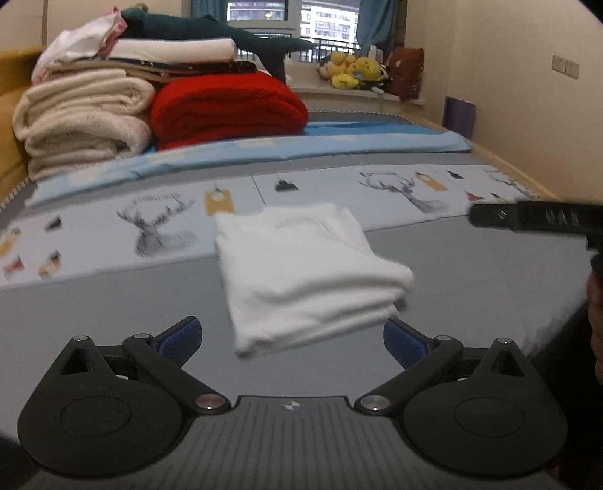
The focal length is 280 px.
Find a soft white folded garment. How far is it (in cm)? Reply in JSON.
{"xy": [301, 271], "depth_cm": 36.5}
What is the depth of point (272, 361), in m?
0.310
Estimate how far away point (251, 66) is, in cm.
88.6
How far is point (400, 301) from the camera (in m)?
0.386
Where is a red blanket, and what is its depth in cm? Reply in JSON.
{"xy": [226, 109], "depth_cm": 84.3}
